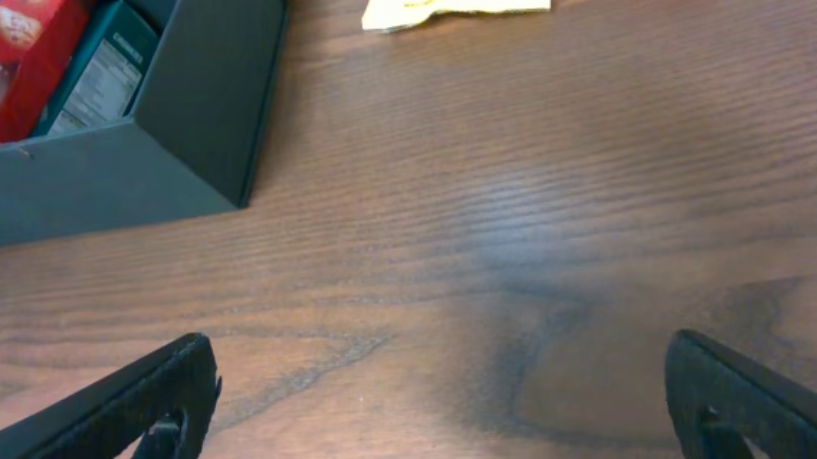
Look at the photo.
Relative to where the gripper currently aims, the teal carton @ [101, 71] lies 21.9 cm to the left and 2.1 cm up.
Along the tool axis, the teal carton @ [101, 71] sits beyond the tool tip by 23.7 cm.
